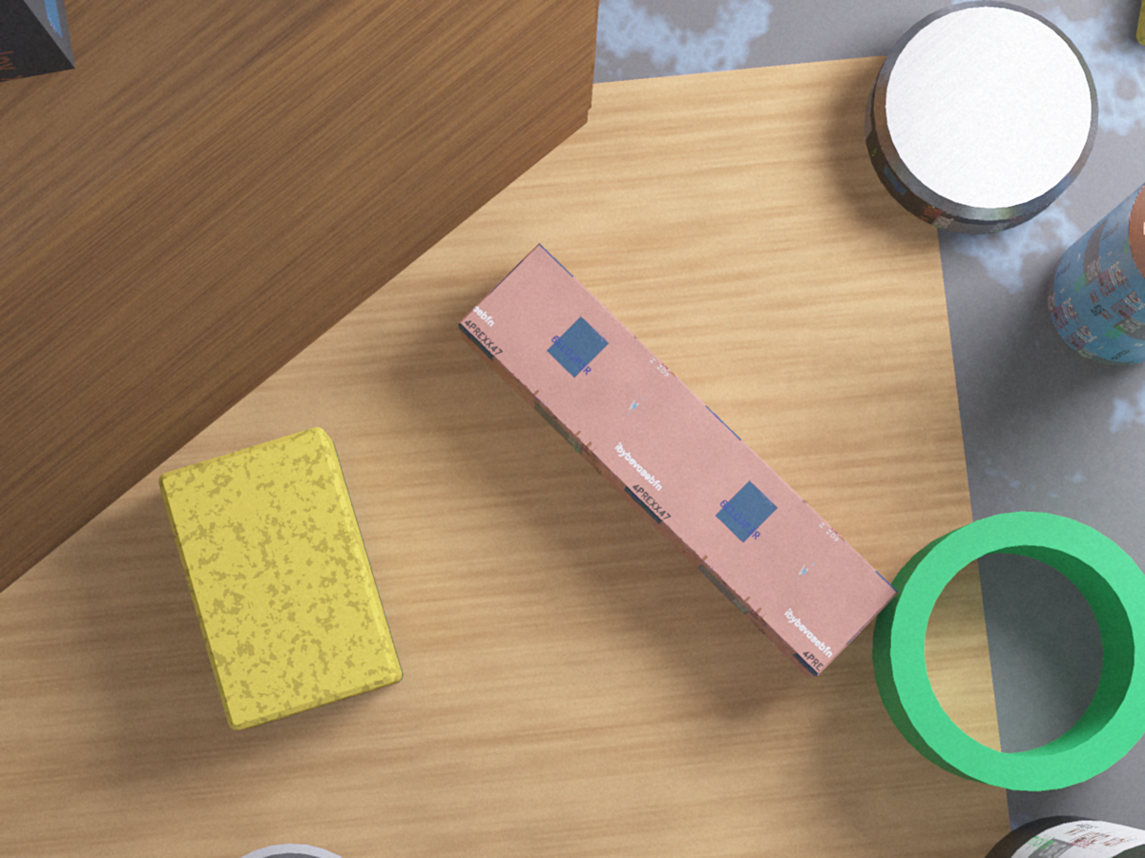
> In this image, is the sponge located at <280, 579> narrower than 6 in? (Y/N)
Y.
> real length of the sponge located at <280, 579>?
About 3.8 in.
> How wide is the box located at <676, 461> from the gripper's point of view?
About 1.8 in.
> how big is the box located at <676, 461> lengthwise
About 7.2 in.
